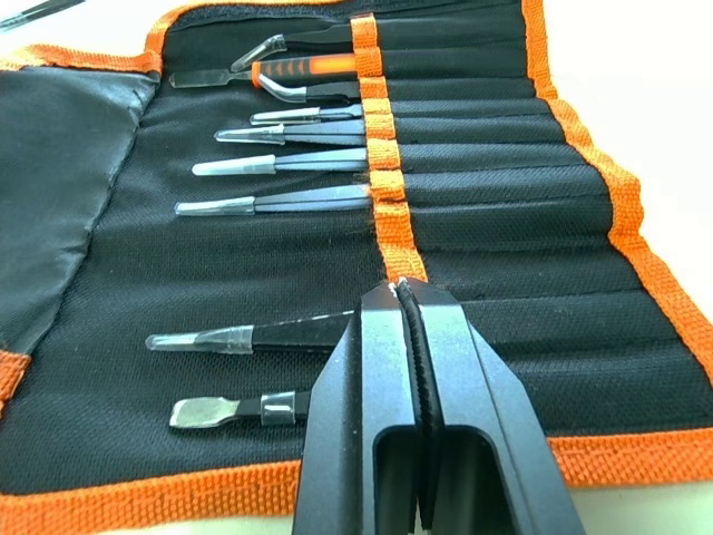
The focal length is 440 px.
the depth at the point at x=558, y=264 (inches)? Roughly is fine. 4 in
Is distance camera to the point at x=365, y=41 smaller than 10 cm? No
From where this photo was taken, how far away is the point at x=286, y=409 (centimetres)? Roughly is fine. 9 cm
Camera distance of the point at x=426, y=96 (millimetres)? 163 mm
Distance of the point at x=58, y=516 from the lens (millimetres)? 82 mm
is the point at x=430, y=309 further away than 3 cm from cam Yes
